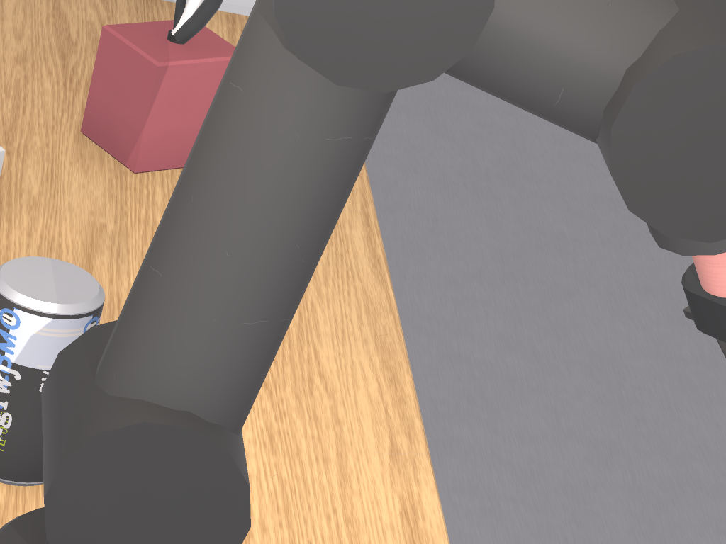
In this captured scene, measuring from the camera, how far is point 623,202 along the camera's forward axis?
4.476 metres

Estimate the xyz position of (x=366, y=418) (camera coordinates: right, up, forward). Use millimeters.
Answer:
(2, -95, 1901)

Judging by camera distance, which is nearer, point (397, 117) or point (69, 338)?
point (69, 338)

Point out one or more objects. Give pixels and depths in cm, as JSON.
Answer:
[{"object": "can", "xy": [32, 348], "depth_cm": 168.1}]

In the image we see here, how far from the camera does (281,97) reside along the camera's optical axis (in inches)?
56.99

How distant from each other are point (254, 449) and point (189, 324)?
344 millimetres

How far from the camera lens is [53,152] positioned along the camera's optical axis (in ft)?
7.091

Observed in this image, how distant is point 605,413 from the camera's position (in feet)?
12.540

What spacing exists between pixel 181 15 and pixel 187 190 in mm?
685

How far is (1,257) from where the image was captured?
1.988 m

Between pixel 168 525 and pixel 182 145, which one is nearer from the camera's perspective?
pixel 168 525

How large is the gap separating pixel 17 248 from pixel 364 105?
60.1 centimetres

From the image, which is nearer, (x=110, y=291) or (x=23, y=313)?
(x=23, y=313)

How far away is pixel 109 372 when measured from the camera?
5.025 ft

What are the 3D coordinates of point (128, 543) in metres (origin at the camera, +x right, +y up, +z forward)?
(-0.122, -0.141, 1.527)

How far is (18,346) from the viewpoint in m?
1.682

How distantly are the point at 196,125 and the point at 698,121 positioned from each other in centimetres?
78.3

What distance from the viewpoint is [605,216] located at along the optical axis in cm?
441.2
